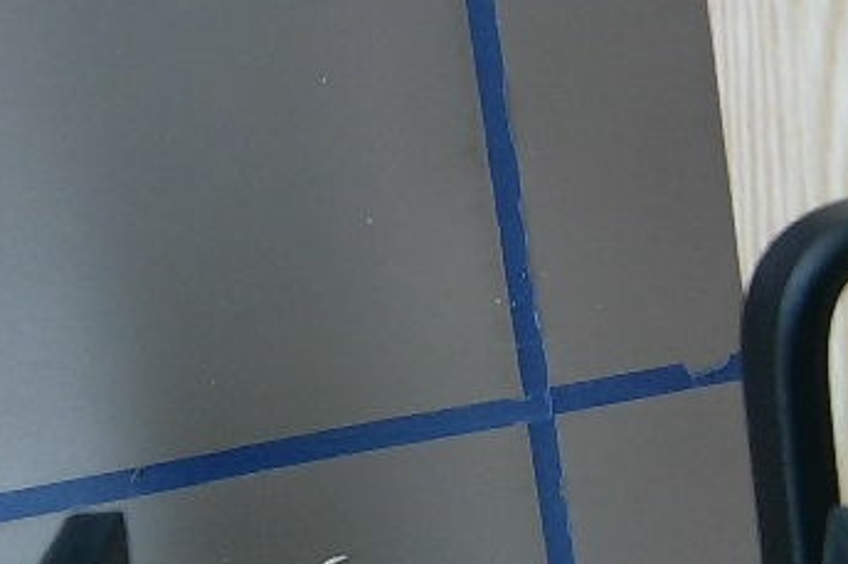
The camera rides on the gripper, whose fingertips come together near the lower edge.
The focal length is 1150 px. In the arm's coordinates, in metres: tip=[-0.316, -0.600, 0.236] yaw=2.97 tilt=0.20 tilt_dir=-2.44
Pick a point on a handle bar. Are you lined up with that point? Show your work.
Handle bar: pixel (792, 488)
Where the gripper would land: (353, 341)
Gap right in the image ≈ 0.044 m
Gap up in the image ≈ 0.007 m (measured parallel to the ground, though from here the point appears below the landing spot)
Image right, in the arm's axes = (cos(yaw), sin(yaw)) = (cos(2.97), sin(2.97)) = (-0.985, 0.171)
Image up, in the arm's axes = (-sin(yaw), cos(yaw)) = (-0.171, -0.985)
Move = gap right × image right + gap up × image up = 0.044 × (-0.985, 0.171) + 0.007 × (-0.171, -0.985) = (-0.045, 0.001) m
New position = tip + move = (-0.316, -0.600) + (-0.045, 0.001) = (-0.361, -0.599) m
Distance to move = √((-0.045)² + 0.001²) = 0.045 m
Lined up (within 0.02 m)? 0.045 ≥ 0.02, so no
